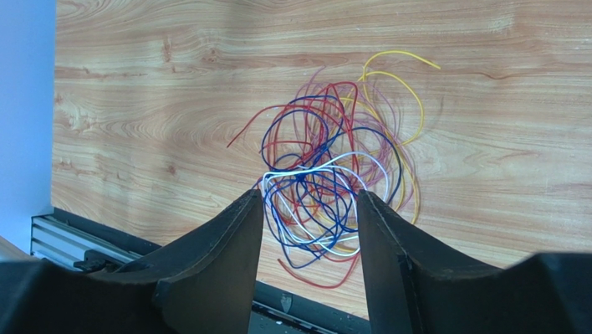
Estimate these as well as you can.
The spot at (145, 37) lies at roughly 21.3 inches from the camera.
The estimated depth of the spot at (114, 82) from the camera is 23.1 inches.
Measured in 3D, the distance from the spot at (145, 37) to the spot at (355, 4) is 13.5 inches.
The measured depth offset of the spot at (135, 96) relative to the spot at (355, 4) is 7.9 inches.
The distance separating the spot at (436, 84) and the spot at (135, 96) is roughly 17.6 inches.
